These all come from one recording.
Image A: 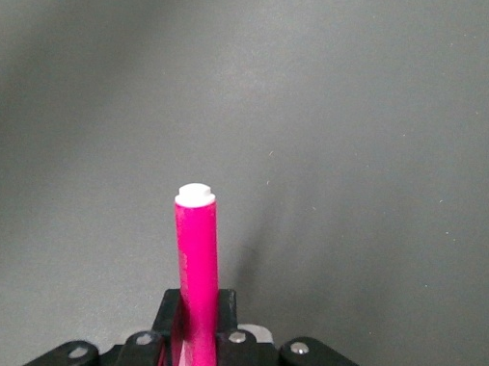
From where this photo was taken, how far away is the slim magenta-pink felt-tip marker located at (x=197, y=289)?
141 millimetres.
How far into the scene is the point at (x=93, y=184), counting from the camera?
292 millimetres.
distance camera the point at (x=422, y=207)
315 millimetres.
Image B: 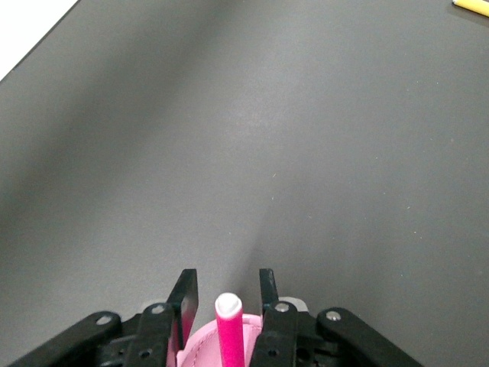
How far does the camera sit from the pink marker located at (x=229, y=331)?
143 millimetres.
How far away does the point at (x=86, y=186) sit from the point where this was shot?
311 millimetres.
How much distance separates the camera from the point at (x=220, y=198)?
315 millimetres.
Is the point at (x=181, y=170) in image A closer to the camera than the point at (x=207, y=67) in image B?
Yes.
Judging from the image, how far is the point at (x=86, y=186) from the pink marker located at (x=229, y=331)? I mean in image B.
243 millimetres.
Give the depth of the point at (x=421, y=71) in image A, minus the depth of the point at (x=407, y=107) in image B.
-51 millimetres.
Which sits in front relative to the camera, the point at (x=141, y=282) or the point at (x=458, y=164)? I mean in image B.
The point at (x=141, y=282).
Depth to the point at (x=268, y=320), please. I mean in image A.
306 millimetres.
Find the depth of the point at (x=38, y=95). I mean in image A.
287 millimetres.
